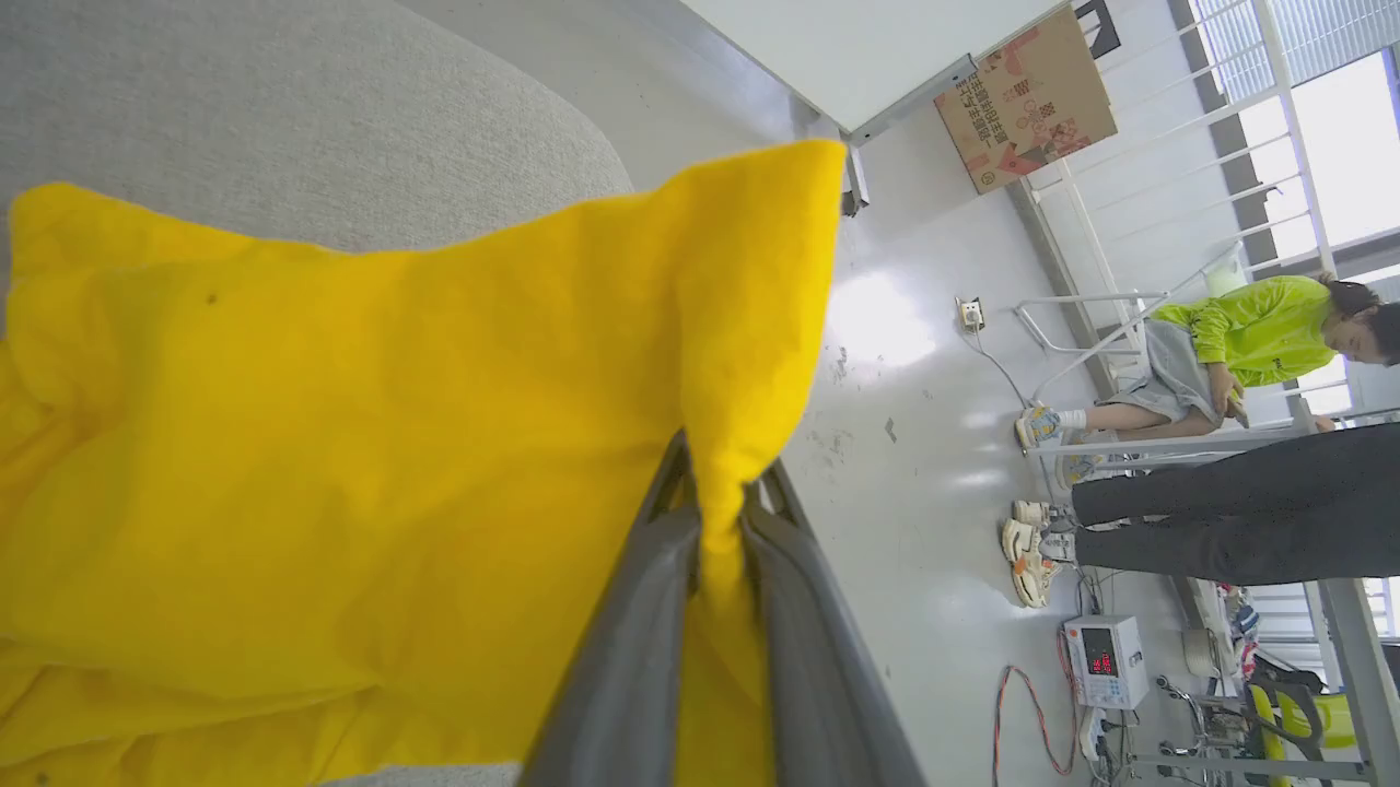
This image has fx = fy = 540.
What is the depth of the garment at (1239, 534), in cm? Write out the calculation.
Physical span ≈ 31.6 cm
Opposite edges: (1235, 455), (1243, 583)
Span in pixels = √((1243 − 1235)² + (583 − 455)²) = 128 px
Distance from the camera = focal length × physical span ÷ span in pixels = 540 × 31.6 ÷ 128 = 133.3 cm
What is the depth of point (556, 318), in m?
0.104
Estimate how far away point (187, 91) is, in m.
0.175
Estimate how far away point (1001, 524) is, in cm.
153.7
